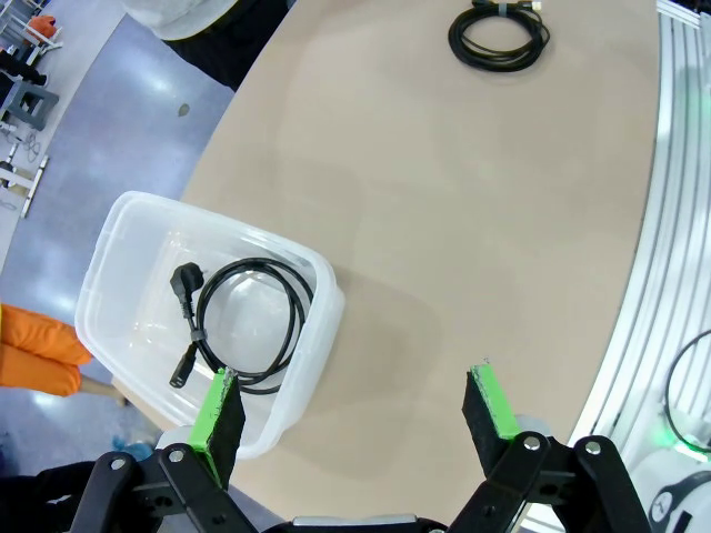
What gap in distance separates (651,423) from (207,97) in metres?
2.168

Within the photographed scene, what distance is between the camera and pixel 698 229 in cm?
46.2

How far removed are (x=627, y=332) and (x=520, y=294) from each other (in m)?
0.234

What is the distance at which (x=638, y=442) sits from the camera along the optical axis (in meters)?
0.437

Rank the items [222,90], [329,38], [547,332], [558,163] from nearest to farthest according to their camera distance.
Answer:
1. [547,332]
2. [558,163]
3. [329,38]
4. [222,90]

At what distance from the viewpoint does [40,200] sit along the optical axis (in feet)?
7.502

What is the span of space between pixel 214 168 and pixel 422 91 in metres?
0.316

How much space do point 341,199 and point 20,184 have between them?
3115mm

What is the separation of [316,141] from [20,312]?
1315mm

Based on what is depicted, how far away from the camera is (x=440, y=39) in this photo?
493mm

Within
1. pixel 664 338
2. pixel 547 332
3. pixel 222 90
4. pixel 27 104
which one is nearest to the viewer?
pixel 547 332

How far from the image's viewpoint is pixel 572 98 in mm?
421

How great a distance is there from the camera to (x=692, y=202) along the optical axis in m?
0.471

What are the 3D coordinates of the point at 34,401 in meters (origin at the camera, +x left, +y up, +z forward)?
(2.041, -0.815, 1.900)

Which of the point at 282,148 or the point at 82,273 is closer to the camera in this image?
the point at 282,148

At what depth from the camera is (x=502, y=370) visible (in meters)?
0.390

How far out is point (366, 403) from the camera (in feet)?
1.399

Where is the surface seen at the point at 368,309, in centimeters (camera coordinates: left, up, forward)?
(-1.5, -3.9, 44.8)

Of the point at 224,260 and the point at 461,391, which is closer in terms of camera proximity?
the point at 461,391

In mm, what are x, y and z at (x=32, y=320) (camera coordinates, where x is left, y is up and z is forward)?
(1167, -169, 1124)

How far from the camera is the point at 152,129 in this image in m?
1.959

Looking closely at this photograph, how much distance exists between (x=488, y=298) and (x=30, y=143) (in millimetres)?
3857

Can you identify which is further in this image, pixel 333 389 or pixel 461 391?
pixel 333 389
